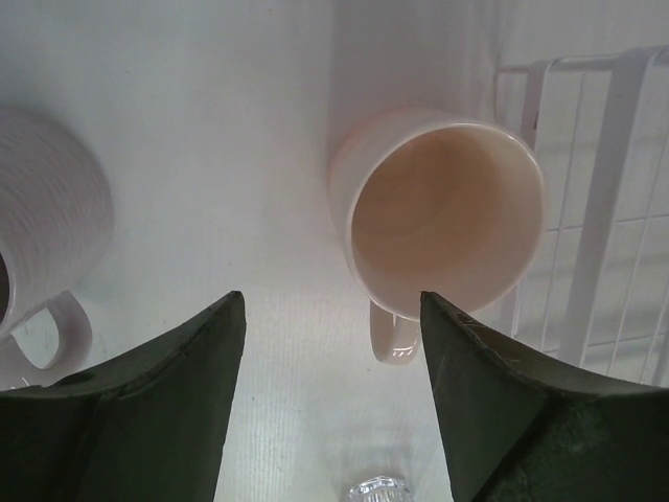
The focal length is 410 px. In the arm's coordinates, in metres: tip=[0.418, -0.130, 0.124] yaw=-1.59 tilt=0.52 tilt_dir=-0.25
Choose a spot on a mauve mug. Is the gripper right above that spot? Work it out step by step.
Mauve mug: pixel (47, 220)
Where the gripper would land: (310, 218)
Error right in the image ≈ -0.115 m
Error up in the image ≈ 0.023 m
Image right, in the arm's axes = (cos(yaw), sin(yaw)) = (cos(-1.59), sin(-1.59)) = (-0.019, -1.000)
Image up, in the arm's axes = (-sin(yaw), cos(yaw)) = (1.000, -0.019)
Move = error right × image right + error up × image up = -0.115 × (-0.019, -1.000) + 0.023 × (1.000, -0.019) = (0.025, 0.115) m
New position = tip + move = (0.418, -0.130) + (0.025, 0.115) = (0.443, -0.015) m
Length of the move = √(0.025² + 0.115²) = 0.118 m
Lined up (within 0.02 m)? 0.118 ≥ 0.02, so no
